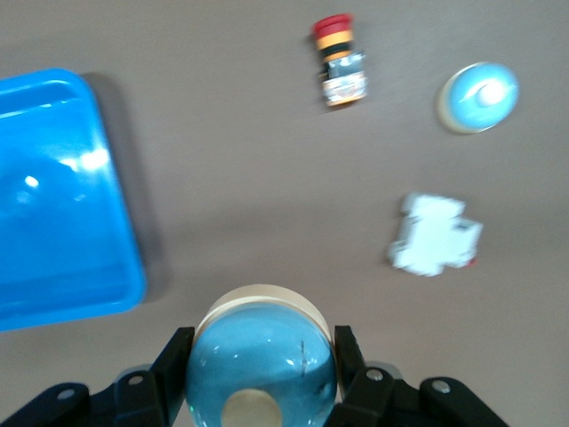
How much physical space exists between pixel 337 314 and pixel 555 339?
0.815ft

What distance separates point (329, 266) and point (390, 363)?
142 millimetres

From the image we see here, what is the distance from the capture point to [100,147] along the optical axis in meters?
0.347

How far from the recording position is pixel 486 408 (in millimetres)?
94

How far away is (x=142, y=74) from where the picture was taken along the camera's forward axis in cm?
36.2

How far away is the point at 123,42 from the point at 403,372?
1.592 ft

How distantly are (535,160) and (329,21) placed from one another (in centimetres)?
25.3

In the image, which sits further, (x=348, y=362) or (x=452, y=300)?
(x=452, y=300)

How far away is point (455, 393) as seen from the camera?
3.92 inches

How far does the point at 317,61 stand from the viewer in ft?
1.139

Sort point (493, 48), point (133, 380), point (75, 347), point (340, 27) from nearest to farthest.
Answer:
point (133, 380) < point (340, 27) < point (493, 48) < point (75, 347)

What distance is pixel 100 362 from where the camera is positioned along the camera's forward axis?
43.5 centimetres

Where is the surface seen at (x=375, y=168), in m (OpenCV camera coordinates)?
(0.094, -0.049, 0.364)

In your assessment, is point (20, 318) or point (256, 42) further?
point (20, 318)

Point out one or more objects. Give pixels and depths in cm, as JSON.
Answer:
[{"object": "pale-blue domed bell", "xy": [261, 366], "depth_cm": 11.3}]

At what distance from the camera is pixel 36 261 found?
407 mm

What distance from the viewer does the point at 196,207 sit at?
38.6 centimetres

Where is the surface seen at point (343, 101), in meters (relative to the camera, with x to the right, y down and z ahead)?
(0.055, -0.109, 0.330)
